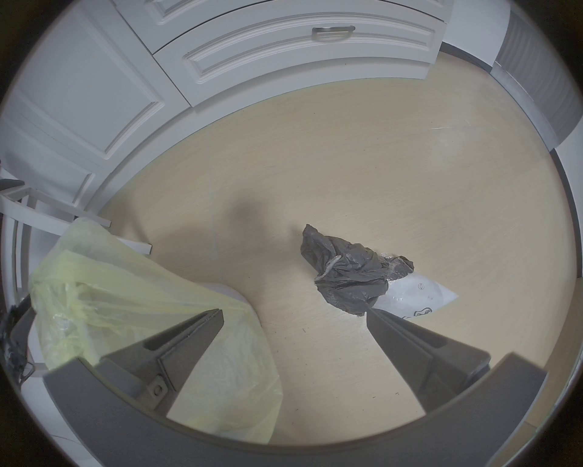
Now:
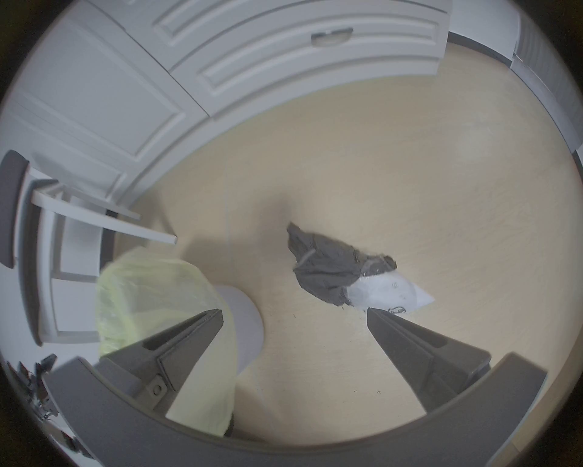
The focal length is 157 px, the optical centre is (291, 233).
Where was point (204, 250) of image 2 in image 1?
[186, 260]
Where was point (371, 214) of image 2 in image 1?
[380, 213]
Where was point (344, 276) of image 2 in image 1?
[378, 283]
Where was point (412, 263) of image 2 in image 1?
[422, 261]
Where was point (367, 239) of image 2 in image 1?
[378, 239]
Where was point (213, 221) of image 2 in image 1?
[195, 226]
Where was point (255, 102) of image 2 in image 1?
[245, 92]
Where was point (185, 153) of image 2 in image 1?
[161, 149]
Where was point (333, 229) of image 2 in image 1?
[341, 230]
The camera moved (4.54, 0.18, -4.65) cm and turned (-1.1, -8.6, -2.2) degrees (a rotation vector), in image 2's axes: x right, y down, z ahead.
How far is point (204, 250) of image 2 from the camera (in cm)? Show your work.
Same point in image 1: (186, 260)
Lens distortion: too large to triangulate
Depth by eye ≈ 38.3 cm
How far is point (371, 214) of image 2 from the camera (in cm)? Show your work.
Same point in image 1: (380, 213)
Lens distortion: too large to triangulate
Depth by eye ≈ 27.9 cm
